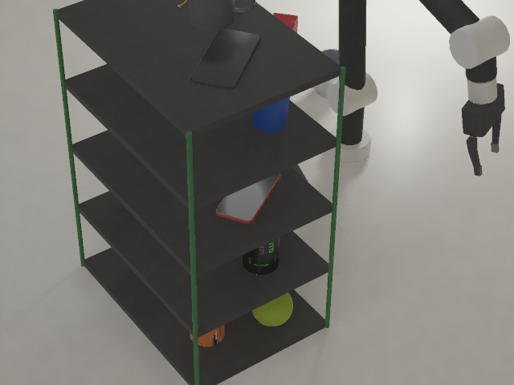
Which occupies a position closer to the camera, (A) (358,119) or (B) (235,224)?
(B) (235,224)

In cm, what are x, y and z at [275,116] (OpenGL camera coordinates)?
(3.0, 12.8, -218.2)

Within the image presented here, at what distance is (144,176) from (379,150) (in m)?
0.735

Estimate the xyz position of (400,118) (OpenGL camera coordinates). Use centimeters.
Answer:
(33.1, 17.1, -299.5)

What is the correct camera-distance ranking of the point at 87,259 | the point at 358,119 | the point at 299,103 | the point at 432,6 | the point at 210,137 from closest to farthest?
the point at 210,137, the point at 432,6, the point at 87,259, the point at 358,119, the point at 299,103

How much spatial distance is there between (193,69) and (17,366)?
0.698 meters

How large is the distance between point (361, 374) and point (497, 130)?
54.4cm

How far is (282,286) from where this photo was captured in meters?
2.343

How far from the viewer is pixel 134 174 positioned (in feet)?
7.713

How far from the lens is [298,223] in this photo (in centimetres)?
225.5

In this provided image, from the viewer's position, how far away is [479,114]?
2387 mm

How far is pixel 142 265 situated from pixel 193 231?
31.8cm

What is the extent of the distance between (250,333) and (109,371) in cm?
27.3

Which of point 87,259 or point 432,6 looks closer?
point 432,6

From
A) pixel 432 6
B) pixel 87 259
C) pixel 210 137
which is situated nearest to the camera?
pixel 210 137

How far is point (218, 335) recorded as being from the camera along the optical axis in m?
2.416

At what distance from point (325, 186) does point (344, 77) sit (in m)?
0.722

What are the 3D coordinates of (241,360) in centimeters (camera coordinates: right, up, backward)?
(-2.9, -31.1, -240.3)

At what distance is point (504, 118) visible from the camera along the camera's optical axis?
2.998 m

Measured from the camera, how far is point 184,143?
2.184 m

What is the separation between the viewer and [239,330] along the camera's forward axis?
2462mm

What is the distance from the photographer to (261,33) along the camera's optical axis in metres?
2.174
